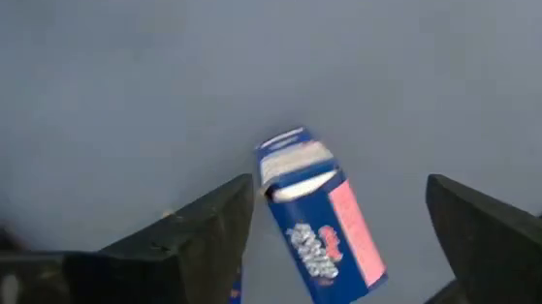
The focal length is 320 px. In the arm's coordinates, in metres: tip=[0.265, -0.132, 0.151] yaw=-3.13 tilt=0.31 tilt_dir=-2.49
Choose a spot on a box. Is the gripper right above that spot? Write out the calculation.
Box: at (343, 245)
Where the gripper would land: (278, 125)
Offset right in the picture ~ 0.012 m
Offset up in the picture ~ -0.039 m
Picture right, in the arm's axes = (cos(yaw), sin(yaw)) = (cos(-3.13), sin(-3.13)) = (-1.000, -0.012)
Picture up, in the arm's axes = (-sin(yaw), cos(yaw)) = (0.012, -1.000)
Move = offset right * picture right + offset up * picture up = 0.012 * (-1.000, -0.012) + (-0.039) * (0.012, -1.000) = (-0.012, 0.039) m
New position = tip + move = (0.265, -0.132) + (-0.012, 0.039) = (0.253, -0.093) m
Distance to move = sqrt((-0.012)**2 + 0.039**2) = 0.041 m
Lined up (within 0.02 m)? 0.041 >= 0.02, so no
